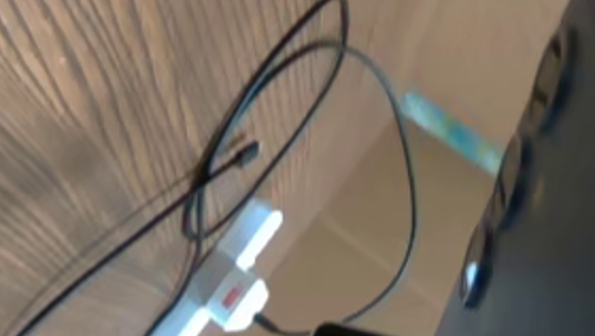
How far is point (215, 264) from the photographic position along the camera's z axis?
587 millimetres

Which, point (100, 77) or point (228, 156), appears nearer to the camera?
point (100, 77)

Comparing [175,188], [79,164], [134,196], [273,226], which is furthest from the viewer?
[273,226]

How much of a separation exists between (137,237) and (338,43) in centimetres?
22.0

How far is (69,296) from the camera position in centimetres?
37.1

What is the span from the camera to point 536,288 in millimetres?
84

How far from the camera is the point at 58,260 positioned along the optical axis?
330mm

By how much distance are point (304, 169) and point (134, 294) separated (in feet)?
0.933

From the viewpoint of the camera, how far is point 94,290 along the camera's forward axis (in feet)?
1.316

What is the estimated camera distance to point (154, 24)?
10.71 inches

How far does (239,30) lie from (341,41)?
7.72 inches

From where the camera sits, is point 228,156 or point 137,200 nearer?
point 137,200

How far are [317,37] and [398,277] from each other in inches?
23.63

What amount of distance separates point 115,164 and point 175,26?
7.5 cm

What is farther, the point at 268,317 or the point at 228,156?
the point at 268,317

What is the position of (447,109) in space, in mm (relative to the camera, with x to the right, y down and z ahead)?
(213, -84, 1012)

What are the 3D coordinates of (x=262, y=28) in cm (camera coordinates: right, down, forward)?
(-2.0, -7.5, 37.5)

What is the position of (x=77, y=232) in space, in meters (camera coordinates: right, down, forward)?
(-0.108, 0.032, 0.330)

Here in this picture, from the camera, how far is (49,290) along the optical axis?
1.121 ft

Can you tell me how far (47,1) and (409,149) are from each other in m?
0.887

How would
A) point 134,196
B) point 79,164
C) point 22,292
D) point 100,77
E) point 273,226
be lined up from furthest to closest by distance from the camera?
point 273,226
point 134,196
point 22,292
point 79,164
point 100,77

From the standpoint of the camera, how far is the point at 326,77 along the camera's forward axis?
0.557 meters

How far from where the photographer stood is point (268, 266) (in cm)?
93.2
